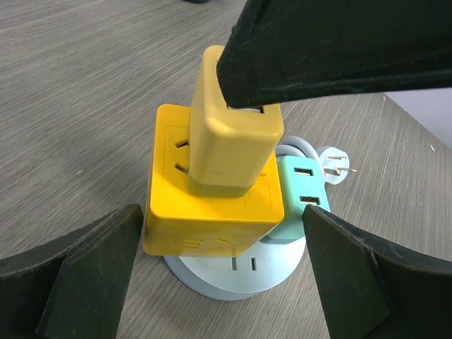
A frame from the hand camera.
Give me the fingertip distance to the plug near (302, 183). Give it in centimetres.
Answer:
5
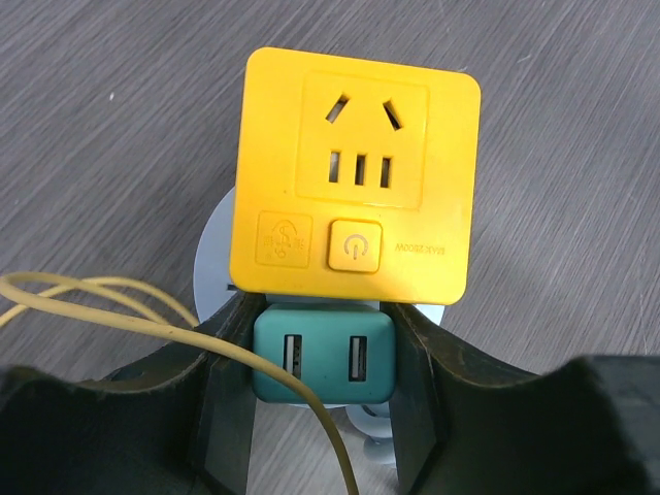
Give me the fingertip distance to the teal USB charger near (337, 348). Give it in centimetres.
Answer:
4
